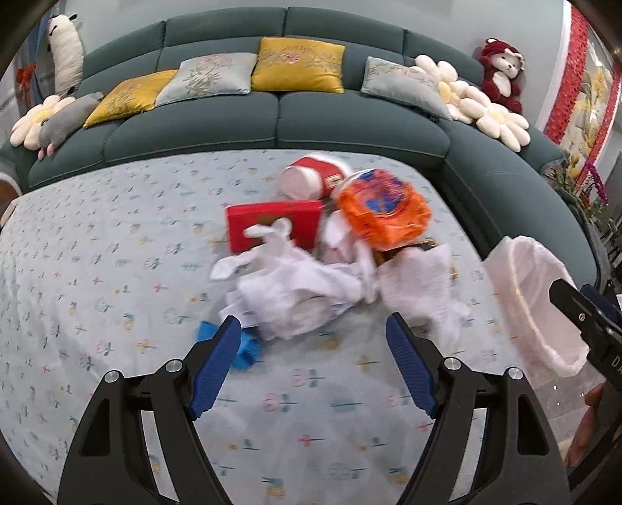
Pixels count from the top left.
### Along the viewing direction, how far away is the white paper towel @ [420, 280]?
0.201 m

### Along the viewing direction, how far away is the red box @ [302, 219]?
0.222 m

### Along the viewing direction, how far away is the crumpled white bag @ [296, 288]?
0.168 m

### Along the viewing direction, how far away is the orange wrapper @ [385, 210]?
0.239 m

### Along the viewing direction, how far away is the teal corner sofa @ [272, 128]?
0.718 m

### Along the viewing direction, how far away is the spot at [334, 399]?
0.161 m

